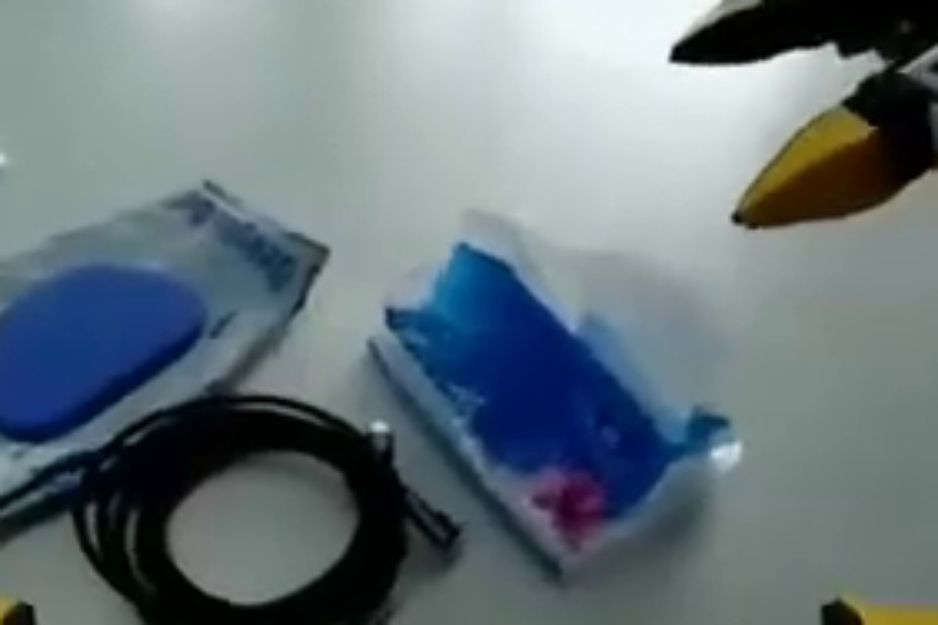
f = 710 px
**Pulling the blue disc to centre it in the picture: is the leading edge its left or right side?**
Right.

**To push the blue disc closer to the blue tissue pack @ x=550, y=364, which way in the camera image should the gripper shove it, right or left?**
Right.

